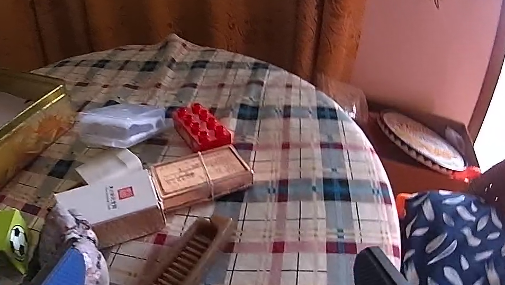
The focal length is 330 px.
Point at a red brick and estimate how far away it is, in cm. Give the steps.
Pixel: (203, 126)
Edge pixels: (186, 144), (214, 115)
Apparent span = √((214 − 186)² + (144 − 115)²) = 40 px
True span ≈ 3.6 cm
Distance = focal length × true span ÷ apparent span = 330 × 3.6 ÷ 40 = 29.7 cm
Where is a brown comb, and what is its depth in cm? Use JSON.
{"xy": [179, 276], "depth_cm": 18.2}
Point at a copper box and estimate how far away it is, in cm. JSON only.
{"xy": [198, 180], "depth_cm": 23.8}
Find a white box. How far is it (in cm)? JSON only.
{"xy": [113, 204], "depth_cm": 21.2}
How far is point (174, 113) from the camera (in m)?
0.315
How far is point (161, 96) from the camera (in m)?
0.376
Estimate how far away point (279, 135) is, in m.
0.297
